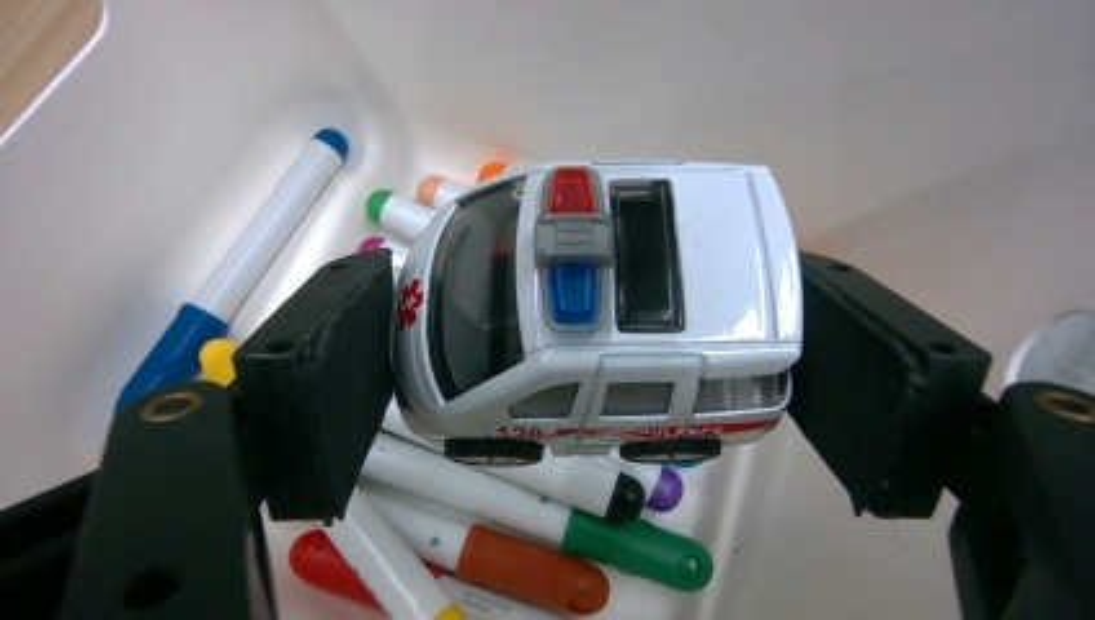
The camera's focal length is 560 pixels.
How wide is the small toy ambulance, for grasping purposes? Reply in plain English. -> About 7 cm.
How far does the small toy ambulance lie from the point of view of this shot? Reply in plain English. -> I'd say 8 cm.
